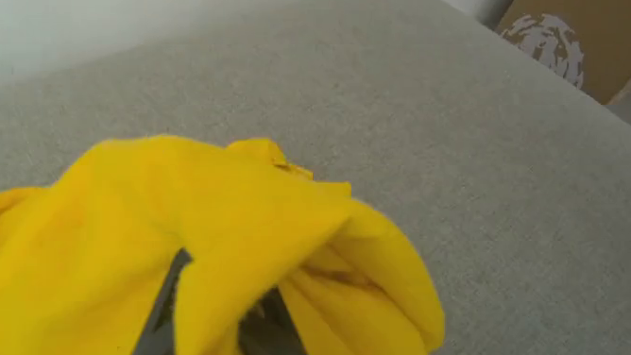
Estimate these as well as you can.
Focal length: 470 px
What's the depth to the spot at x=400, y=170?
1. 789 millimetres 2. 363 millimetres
2. 363 millimetres
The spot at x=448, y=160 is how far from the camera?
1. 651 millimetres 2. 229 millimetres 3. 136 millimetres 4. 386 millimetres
4. 386 millimetres
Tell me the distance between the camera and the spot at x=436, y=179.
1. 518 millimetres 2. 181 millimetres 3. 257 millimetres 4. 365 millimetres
4. 365 millimetres
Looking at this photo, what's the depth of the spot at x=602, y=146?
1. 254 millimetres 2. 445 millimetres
2. 445 millimetres
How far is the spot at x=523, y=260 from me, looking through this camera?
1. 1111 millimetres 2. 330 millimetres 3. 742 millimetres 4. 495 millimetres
2. 330 millimetres
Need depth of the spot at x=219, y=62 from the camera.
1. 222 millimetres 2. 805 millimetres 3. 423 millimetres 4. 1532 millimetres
3. 423 millimetres
